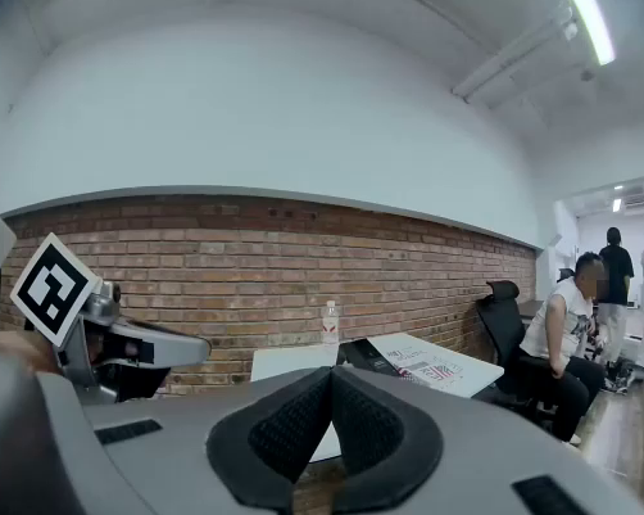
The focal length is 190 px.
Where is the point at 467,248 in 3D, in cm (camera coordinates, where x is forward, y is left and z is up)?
(128.1, -112.2, 8.5)

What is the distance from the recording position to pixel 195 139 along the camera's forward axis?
27.11 inches

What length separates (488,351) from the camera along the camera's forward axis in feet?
4.268

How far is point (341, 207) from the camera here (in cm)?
99.8

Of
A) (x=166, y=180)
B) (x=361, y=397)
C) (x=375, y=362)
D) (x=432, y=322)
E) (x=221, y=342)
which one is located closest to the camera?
(x=361, y=397)

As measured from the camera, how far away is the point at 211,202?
0.818 m

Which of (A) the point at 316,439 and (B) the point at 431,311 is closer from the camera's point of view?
(A) the point at 316,439

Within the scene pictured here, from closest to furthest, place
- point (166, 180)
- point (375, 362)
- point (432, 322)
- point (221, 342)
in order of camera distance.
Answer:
point (375, 362)
point (166, 180)
point (221, 342)
point (432, 322)

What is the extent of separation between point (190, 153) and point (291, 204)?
0.502 metres

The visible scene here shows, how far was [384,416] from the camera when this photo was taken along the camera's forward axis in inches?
2.24

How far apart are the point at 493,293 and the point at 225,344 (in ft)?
5.513

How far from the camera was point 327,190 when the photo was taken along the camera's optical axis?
0.830 meters

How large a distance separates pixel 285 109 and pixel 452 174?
3.585 ft

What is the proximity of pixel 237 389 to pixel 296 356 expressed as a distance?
0.761m

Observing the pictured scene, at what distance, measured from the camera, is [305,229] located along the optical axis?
3.059 ft

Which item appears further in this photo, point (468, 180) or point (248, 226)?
point (468, 180)

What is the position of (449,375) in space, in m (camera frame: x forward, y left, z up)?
(0.453, -0.382, -0.351)

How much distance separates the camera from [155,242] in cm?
73.1

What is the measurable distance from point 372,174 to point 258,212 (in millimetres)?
580

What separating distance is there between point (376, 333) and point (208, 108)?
139.7 cm

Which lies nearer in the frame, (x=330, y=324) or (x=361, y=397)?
(x=361, y=397)

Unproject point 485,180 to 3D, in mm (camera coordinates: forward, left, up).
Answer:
(1249, -1327, 659)

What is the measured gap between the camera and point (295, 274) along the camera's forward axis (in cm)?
89.5
